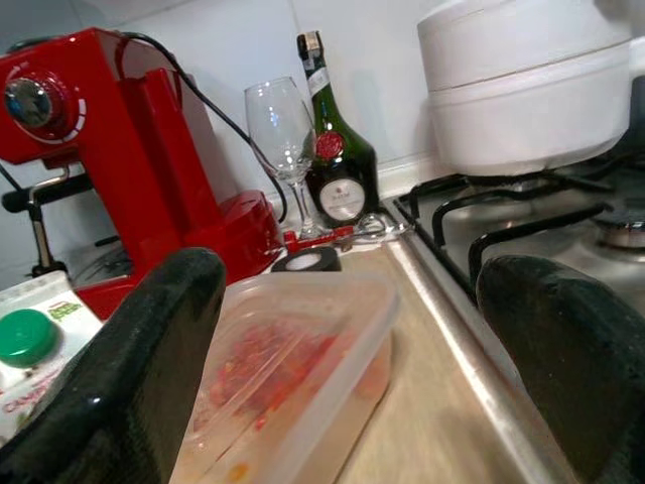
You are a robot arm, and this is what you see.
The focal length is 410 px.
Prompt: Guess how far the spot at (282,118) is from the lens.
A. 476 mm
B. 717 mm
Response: A

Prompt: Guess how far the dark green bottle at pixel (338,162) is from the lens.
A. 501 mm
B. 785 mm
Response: A

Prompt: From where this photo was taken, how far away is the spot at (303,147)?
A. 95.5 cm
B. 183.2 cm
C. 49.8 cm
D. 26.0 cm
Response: C

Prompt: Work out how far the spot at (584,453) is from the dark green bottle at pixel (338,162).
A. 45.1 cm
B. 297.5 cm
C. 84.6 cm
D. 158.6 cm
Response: A

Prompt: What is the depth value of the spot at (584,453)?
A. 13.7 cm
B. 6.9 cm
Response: B

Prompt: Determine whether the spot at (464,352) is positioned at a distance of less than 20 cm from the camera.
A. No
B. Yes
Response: A

